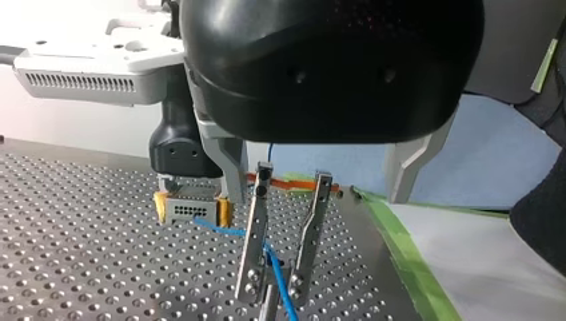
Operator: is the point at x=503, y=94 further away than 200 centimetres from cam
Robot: no
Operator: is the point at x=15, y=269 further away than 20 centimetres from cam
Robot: yes
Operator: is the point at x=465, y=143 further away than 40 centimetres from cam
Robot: yes
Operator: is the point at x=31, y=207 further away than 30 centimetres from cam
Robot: yes
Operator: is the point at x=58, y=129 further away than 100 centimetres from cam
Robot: no
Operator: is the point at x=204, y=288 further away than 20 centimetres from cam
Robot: yes
